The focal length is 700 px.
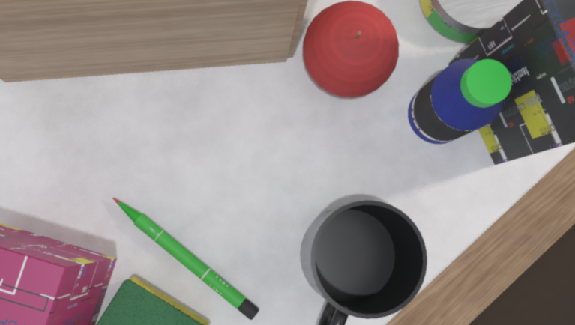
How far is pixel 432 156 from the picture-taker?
0.587 meters

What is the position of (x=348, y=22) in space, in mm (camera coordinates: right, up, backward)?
(45, 105, -524)

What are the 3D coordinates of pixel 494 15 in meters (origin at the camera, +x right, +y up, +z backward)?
(0.166, 0.118, -0.566)

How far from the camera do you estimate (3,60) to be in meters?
0.507

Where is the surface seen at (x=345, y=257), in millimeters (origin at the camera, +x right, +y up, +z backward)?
(47, -77, -570)

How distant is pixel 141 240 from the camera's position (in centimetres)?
56.6

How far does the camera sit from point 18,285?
0.401 metres

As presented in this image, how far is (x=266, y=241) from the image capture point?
0.572 metres

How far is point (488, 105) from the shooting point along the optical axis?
46.9 cm

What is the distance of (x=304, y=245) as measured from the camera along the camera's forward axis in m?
0.535

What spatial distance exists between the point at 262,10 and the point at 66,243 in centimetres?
24.9

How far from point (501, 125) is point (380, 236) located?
12.9cm

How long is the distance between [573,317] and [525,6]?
72.0 cm

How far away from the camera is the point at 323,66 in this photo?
0.531 metres

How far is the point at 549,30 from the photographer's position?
16.49 inches

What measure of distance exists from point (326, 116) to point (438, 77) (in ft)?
0.366

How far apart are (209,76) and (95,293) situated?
196 mm

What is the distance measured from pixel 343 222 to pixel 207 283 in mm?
120
